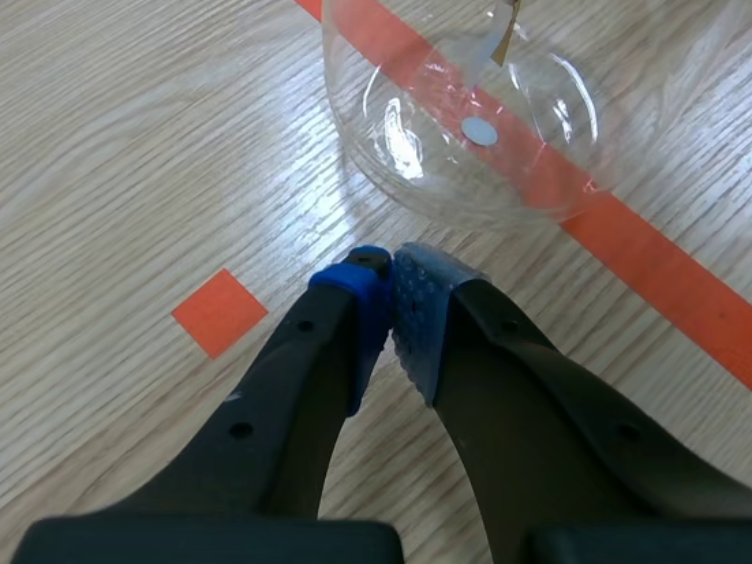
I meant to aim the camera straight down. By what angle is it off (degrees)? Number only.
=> 20
